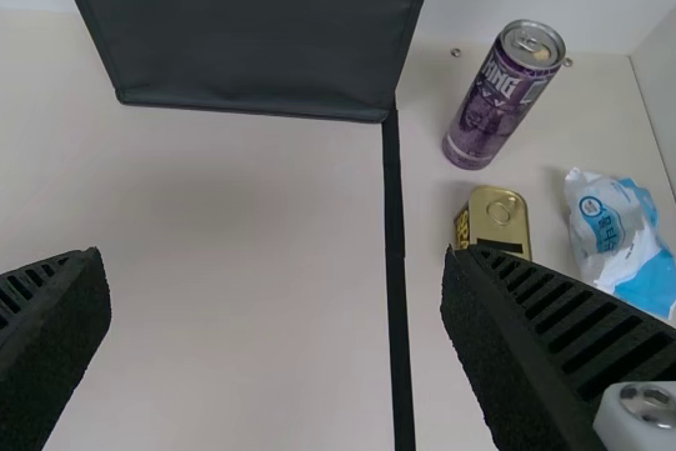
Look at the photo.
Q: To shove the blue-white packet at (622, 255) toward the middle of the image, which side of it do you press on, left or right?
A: right
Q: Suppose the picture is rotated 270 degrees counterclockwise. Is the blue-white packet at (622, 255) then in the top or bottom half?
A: bottom
